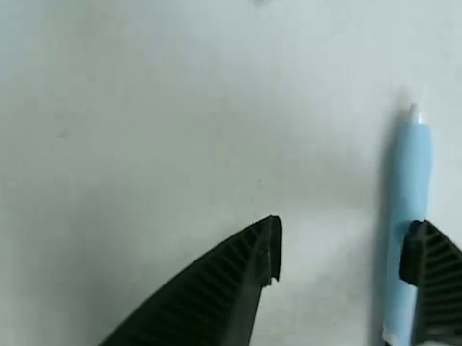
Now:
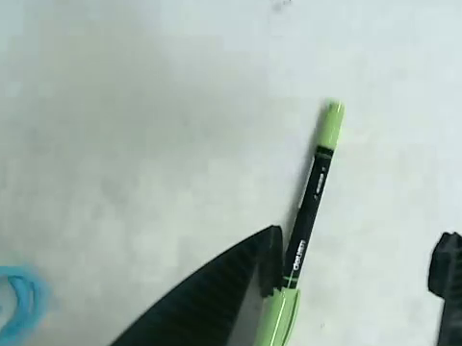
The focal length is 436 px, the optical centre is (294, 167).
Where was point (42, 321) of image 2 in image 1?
out of view
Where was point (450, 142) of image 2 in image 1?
out of view
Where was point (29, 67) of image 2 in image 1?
out of view
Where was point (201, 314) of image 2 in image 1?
on the gripper
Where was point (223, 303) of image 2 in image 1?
on the gripper
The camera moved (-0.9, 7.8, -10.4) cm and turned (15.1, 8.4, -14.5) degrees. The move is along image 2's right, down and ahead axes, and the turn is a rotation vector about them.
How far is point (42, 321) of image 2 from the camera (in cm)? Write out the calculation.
In image 1: out of view, so can't triangulate
Depth ≈ 23.5 cm
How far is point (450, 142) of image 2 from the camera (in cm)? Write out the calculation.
In image 1: out of view, so can't triangulate
Depth ≈ 24.0 cm
